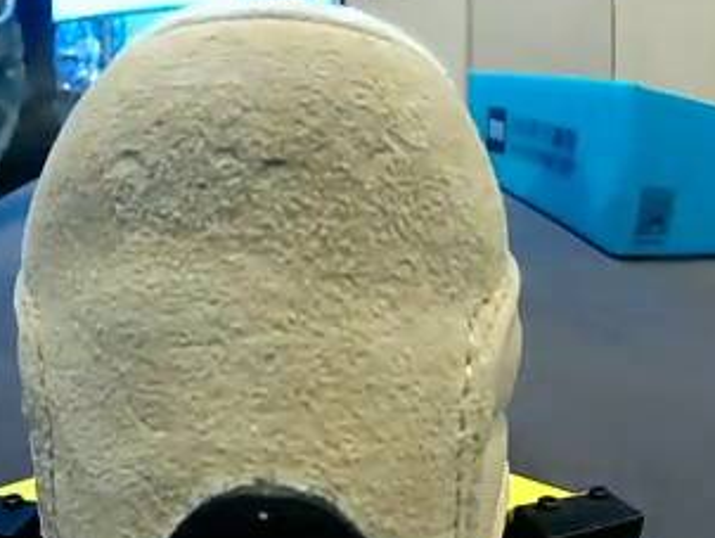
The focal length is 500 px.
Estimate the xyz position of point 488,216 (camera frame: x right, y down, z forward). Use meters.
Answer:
(0.019, -0.007, 0.070)

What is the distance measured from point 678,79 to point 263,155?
2.828 metres

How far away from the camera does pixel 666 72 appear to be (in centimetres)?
209.6

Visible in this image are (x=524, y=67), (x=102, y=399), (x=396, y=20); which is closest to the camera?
(x=102, y=399)

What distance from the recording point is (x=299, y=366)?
0.059 m

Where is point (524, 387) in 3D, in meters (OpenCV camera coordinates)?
(0.076, 0.052, 0.211)

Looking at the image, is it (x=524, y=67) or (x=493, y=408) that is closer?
(x=493, y=408)

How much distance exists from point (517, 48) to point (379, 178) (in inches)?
95.12

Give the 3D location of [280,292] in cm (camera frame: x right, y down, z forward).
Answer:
(-0.9, 0.3, 6.0)

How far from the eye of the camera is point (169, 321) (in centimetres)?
5.8

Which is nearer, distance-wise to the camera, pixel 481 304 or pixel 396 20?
pixel 481 304

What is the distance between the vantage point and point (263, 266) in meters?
0.060

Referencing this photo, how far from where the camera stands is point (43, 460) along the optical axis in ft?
0.194

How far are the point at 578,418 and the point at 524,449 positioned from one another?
3.5 cm

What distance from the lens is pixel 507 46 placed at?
6.896 feet

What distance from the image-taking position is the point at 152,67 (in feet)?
0.192

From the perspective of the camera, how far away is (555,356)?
0.771 ft

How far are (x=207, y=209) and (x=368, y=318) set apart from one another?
0.079 feet

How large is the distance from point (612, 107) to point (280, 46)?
0.385m

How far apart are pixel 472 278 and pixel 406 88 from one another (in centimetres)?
2.7

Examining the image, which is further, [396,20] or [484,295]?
[396,20]

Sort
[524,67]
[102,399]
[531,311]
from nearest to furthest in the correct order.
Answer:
[102,399] < [531,311] < [524,67]

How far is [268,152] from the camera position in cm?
6.0
